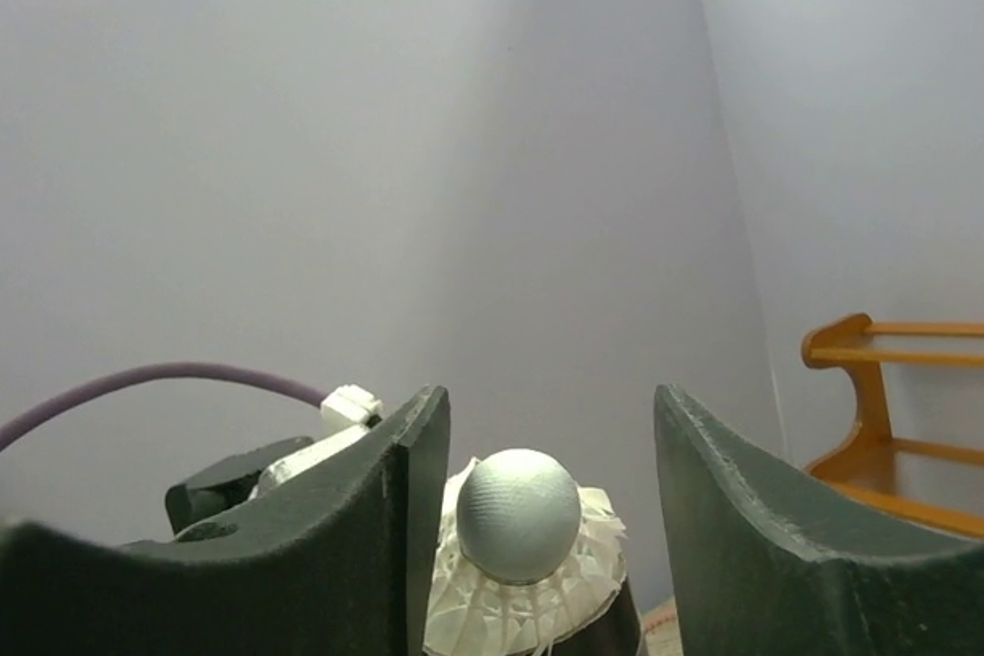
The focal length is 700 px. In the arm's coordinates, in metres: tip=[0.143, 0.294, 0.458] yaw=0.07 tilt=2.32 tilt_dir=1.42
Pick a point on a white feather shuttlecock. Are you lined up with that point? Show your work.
White feather shuttlecock: pixel (496, 619)
Going straight down, the gripper lands at: (580, 520)
Error right in the picture ~ -0.028 m
Error up in the picture ~ 0.019 m (measured parallel to the ground, though from here the point appears below the landing spot)
Picture right, in the arm's axes = (cos(yaw), sin(yaw)) = (cos(0.07), sin(0.07)) = (0.998, 0.070)
Picture up, in the arm's axes = (-sin(yaw), cos(yaw)) = (-0.070, 0.998)
Move = error right * picture right + error up * picture up = -0.028 * (0.998, 0.070) + 0.019 * (-0.070, 0.998) = (-0.029, 0.017) m
New position = tip + move = (0.143, 0.294) + (-0.029, 0.017) = (0.114, 0.311) m
Distance to move = sqrt((-0.029)**2 + 0.017**2) = 0.034 m
Lined up (within 0.02 m)? 0.034 >= 0.02, so no
